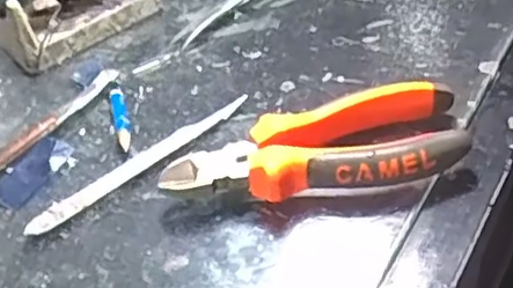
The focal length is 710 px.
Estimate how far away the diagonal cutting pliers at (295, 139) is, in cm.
35.7
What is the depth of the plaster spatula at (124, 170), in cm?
37.9
